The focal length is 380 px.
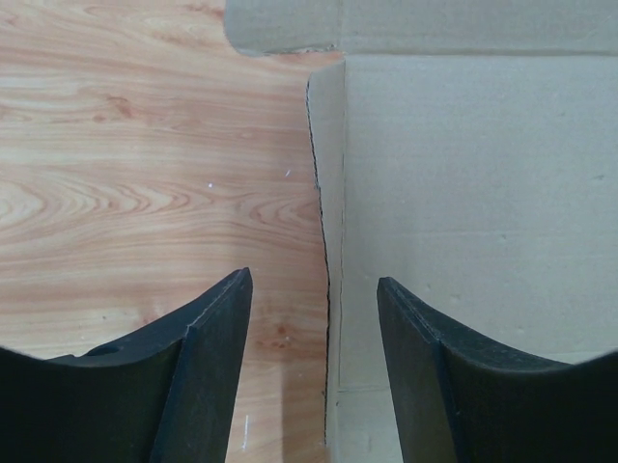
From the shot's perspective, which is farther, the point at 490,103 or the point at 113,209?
the point at 113,209

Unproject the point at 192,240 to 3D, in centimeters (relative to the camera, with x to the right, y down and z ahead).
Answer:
(-9.3, 0.4, 28.7)

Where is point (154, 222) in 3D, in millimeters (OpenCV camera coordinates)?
(-121, -10, 285)

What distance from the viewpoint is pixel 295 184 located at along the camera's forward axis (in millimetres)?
318

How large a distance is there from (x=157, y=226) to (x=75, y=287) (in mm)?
69

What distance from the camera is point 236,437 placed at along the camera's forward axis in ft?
0.841

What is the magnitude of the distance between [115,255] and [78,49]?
18.1 centimetres

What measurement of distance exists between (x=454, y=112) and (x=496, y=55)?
29mm

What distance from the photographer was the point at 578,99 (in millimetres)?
175

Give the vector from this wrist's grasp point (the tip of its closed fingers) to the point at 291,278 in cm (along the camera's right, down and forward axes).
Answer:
(-1.8, 1.5, 14.6)

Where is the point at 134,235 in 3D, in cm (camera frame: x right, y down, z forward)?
(-13.4, 0.1, 27.9)

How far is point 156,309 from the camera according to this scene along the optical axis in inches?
10.58

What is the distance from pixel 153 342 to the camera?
80 millimetres

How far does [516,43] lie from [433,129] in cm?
4.9

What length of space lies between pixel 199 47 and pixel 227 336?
1.010ft

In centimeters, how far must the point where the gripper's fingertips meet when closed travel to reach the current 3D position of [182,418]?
7.9

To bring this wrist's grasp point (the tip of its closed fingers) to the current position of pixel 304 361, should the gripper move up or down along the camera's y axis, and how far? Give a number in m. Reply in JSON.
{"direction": "down", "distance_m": 0.075}

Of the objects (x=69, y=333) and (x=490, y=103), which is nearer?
(x=490, y=103)

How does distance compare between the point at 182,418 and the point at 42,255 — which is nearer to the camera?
the point at 182,418

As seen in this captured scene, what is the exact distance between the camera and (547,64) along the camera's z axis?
168 mm

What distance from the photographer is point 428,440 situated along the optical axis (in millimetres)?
82

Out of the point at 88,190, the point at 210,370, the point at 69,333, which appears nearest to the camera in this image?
the point at 210,370

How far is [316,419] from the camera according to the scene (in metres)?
0.270

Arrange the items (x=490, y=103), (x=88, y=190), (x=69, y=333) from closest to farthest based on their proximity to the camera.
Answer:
(x=490, y=103) < (x=69, y=333) < (x=88, y=190)

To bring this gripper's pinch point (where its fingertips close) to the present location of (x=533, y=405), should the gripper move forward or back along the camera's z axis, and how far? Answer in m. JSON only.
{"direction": "back", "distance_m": 0.101}

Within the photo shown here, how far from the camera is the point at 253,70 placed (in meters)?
0.340

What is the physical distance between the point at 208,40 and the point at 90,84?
0.352 feet
